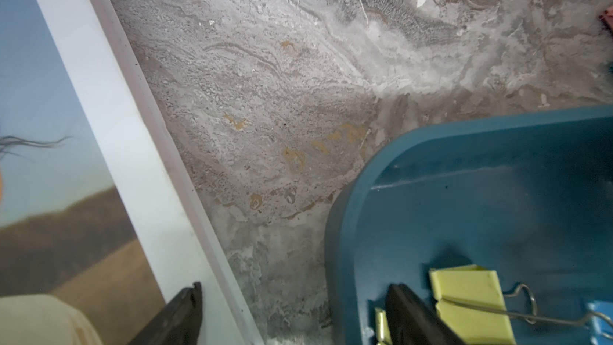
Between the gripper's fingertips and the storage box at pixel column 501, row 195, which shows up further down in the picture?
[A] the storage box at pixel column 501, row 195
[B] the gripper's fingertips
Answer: B
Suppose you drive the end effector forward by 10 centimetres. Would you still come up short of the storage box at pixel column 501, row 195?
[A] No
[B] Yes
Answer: A
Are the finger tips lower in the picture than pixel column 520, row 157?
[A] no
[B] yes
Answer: B
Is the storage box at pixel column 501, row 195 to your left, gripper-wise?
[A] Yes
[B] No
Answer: B
